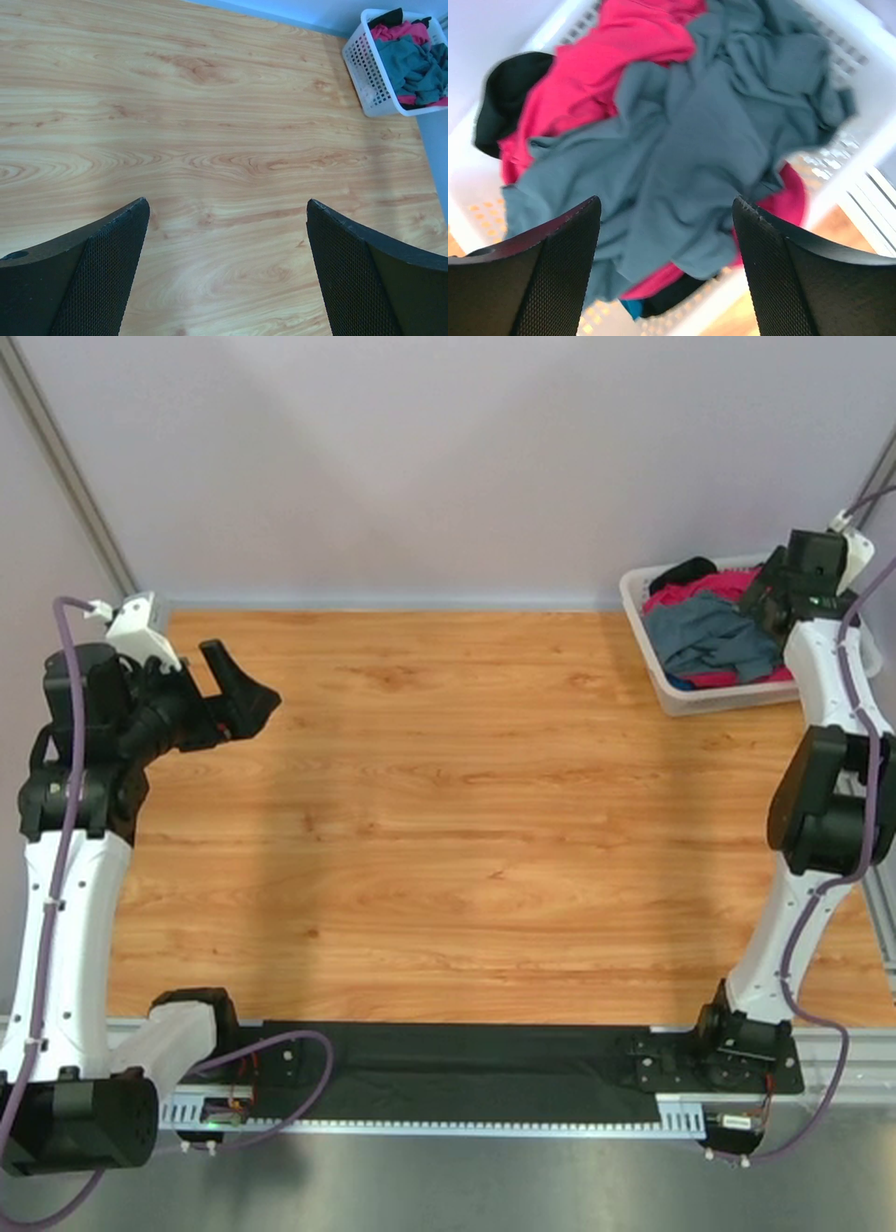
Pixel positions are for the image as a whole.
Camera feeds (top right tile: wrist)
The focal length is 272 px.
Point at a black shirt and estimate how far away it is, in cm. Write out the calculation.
Pixel: (511, 91)
Edge pixels: (476, 147), (528, 52)
Span in the image = √((528 - 476)² + (147 - 52)²) = 108 px
Real span ≈ 9.4 cm
Distance = focal length · real span / span in the image = 272 · 9.4 / 108 = 23.7 cm
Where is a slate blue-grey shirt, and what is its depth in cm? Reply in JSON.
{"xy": [714, 161], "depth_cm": 19.0}
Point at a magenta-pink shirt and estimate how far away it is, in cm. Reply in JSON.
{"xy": [609, 56], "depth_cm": 20.8}
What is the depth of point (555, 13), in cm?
23.4
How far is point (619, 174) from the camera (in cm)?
20.3
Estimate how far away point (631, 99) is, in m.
0.201
